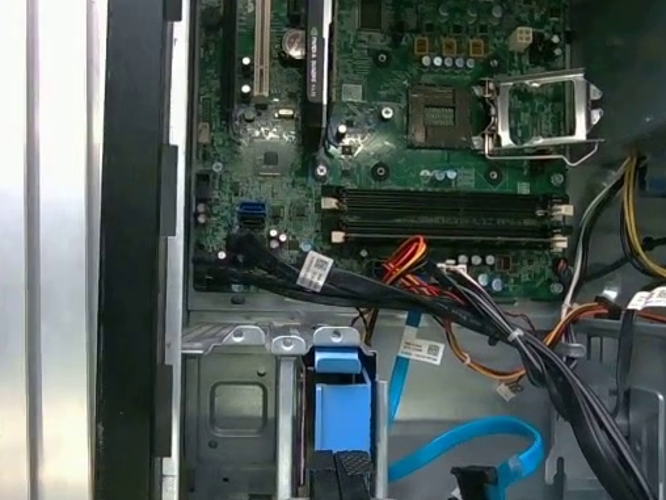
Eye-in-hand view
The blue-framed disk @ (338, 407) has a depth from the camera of 7.5 inches.
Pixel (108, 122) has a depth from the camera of 6.8 inches.
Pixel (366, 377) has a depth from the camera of 7.8 inches.
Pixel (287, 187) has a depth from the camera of 13.2 inches.
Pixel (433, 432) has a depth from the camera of 13.8 inches.
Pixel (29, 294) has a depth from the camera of 13.0 inches.
